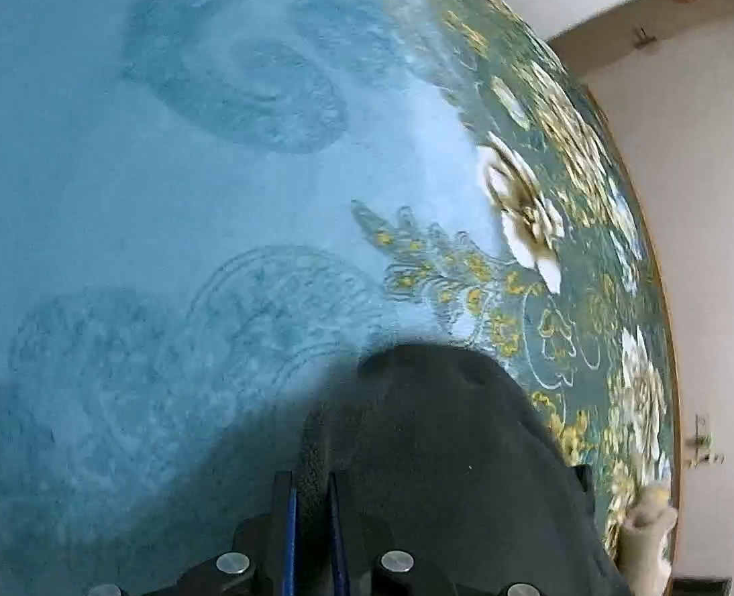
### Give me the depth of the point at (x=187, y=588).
0.056 m

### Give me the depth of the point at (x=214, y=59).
0.201 m

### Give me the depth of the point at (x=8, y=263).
0.112 m

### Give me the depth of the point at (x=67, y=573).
0.093 m

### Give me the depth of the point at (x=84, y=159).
0.142 m

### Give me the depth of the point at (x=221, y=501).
0.140 m

